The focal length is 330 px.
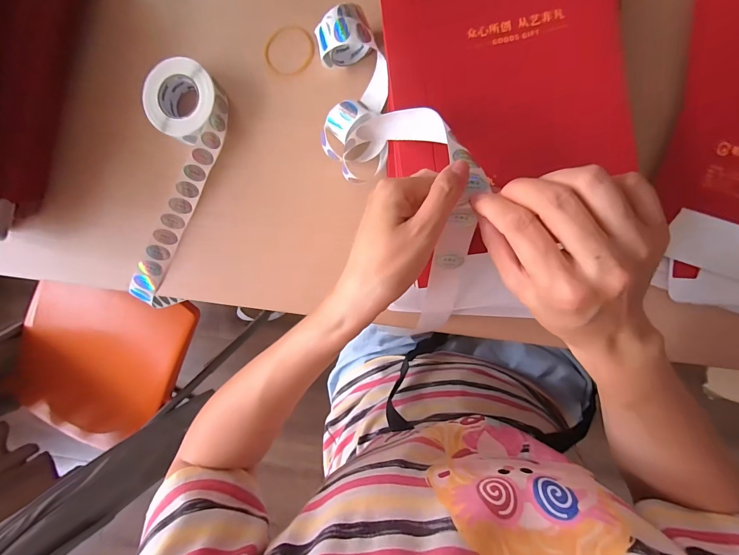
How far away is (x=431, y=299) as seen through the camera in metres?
0.281

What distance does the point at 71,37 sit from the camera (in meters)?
0.357

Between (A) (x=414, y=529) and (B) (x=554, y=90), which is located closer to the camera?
(A) (x=414, y=529)

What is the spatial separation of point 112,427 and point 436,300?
2.986 feet

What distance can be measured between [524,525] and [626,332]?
13.8 centimetres

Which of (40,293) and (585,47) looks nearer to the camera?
(585,47)

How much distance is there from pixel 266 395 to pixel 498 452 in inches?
8.35

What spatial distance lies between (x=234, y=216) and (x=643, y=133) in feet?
1.376

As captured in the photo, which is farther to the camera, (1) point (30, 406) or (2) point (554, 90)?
(1) point (30, 406)

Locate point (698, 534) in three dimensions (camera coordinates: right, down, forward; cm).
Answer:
(23.0, 17.9, 23.3)

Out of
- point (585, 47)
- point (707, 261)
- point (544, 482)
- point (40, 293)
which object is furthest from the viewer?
point (40, 293)

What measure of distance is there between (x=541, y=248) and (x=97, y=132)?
1.680 feet

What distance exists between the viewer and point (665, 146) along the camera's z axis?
0.298 metres

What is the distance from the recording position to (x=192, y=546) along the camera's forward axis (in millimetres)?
219

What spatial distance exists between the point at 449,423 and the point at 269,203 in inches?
12.15

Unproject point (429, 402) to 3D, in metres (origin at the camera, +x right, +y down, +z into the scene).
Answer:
(0.071, 0.149, 0.398)

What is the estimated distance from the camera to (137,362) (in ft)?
2.720

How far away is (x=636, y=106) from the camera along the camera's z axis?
0.311m

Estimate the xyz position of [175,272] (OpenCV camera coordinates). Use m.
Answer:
(-0.218, -0.006, 0.372)

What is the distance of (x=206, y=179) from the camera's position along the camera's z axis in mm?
357

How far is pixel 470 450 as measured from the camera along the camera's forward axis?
0.301m

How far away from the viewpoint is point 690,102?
29.3cm

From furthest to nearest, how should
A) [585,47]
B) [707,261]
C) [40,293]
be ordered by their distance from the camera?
[40,293]
[707,261]
[585,47]
